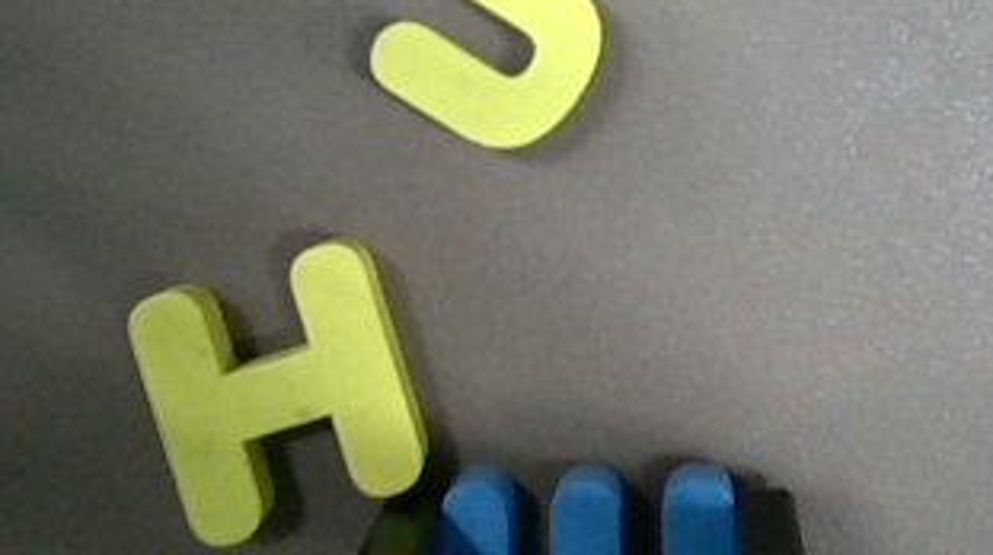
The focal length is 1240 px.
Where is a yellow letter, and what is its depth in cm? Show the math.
Position in the image: (221, 406)
Edge pixels: (161, 429), (399, 356)
Span in the image = √((399 - 161)² + (429 - 356)²) = 249 px
True span ≈ 3.0 cm
Distance = focal length · true span / span in the image = 1240 · 3.0 / 249 = 14.9 cm
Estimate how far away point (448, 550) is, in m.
0.15
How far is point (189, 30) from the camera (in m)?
0.16
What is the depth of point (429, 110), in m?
0.15
